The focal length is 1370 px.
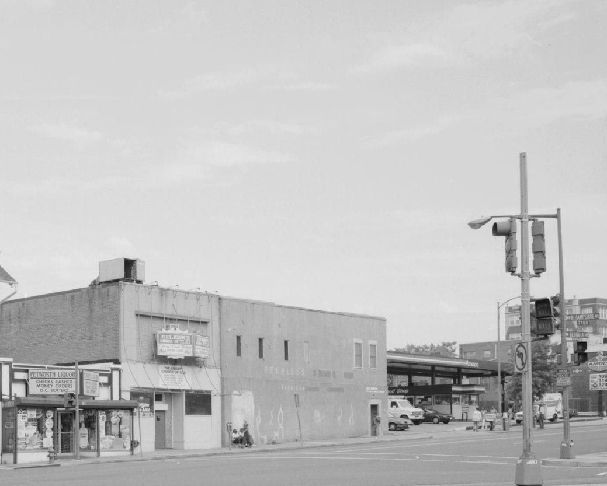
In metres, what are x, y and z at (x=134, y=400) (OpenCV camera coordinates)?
(-8.32, 7.76, 67.41)

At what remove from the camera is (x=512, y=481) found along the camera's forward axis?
105ft

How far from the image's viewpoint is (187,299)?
73509 millimetres

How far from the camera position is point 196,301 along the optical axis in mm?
74132

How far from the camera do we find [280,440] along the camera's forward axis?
7905 centimetres

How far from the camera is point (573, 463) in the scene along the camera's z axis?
39.5 metres

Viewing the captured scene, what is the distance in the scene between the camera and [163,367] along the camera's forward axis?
232 ft

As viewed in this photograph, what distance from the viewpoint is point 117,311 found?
68941mm

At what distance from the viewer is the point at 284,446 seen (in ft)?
234

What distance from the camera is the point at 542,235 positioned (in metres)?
31.9
